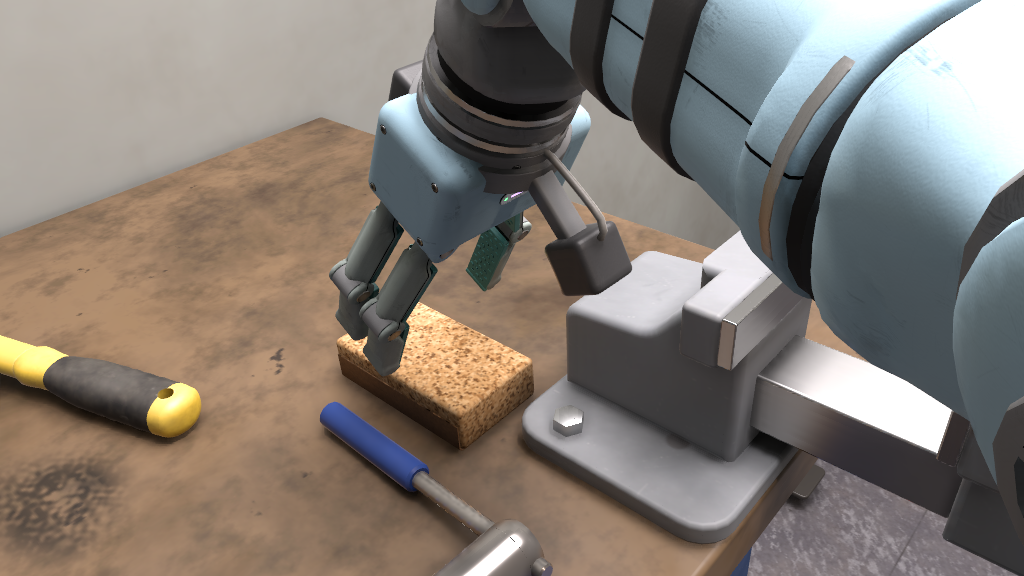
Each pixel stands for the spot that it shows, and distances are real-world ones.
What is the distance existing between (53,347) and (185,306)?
8.9 centimetres

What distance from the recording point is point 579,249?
0.999 feet

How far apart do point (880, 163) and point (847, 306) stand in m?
0.03

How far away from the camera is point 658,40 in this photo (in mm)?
172

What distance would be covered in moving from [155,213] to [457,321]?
34.4cm

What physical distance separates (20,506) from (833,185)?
453mm

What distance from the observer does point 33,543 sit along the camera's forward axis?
39.8 centimetres

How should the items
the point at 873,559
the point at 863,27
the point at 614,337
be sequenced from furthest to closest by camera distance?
the point at 873,559 → the point at 614,337 → the point at 863,27

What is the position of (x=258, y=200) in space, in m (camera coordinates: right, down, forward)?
(-0.233, -0.081, 0.719)

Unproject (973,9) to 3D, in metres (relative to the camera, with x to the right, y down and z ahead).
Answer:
(0.066, -0.040, 0.112)

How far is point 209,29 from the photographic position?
0.78 metres

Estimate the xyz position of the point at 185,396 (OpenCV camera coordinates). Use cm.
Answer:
(-19.0, 6.3, 45.4)

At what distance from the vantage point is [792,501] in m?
1.53

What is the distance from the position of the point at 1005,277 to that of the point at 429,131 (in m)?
0.25

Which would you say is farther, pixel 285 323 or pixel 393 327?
pixel 285 323

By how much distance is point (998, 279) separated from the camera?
0.08m

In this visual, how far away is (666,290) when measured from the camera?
16.79 inches

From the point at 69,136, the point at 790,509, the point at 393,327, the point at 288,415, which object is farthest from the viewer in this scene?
the point at 790,509

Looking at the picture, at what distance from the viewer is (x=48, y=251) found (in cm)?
65.9

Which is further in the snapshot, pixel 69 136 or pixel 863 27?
pixel 69 136

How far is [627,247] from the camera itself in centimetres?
61.1

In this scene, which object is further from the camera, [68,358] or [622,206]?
[622,206]

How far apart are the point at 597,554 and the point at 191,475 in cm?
22.7
